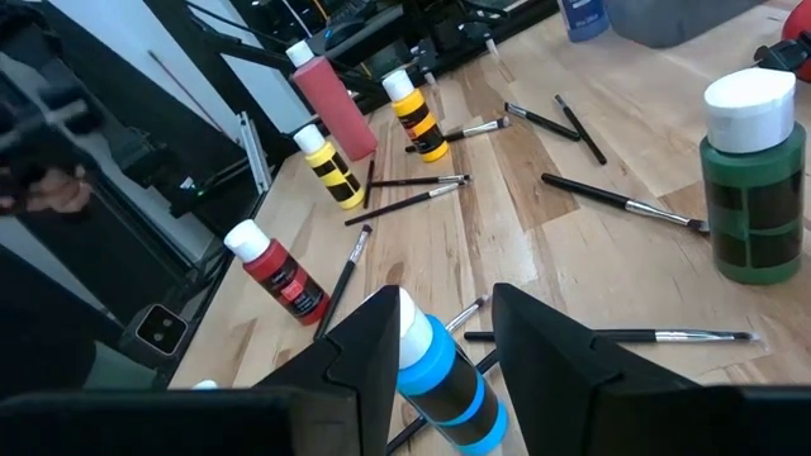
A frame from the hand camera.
Quick one: lateral offset from the jaws to the yellow bottle at pixel [325, 160]?
=> left: 4.2 in
Camera-to-yellow bottle at pixel [325, 160] range?
=> around 17.2 in
